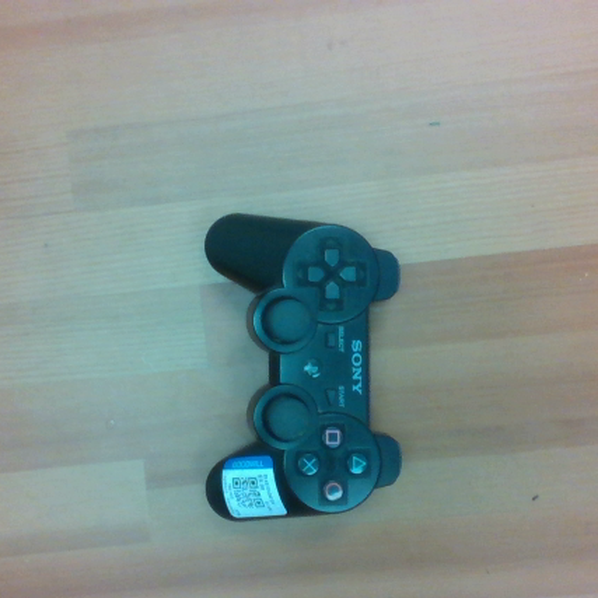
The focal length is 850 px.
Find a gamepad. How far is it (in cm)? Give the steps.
Location: (317, 461)
Edges: (302, 221), (304, 514)
Span in pixels = √((304 − 302)² + (514 − 221)²) = 293 px
Physical span ≈ 12.2 cm
Depth = focal length × physical span / span in pixels = 850 × 12.2 / 293 = 35.4 cm
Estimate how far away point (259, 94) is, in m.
0.41
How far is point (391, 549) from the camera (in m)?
0.41
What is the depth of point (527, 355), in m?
0.41
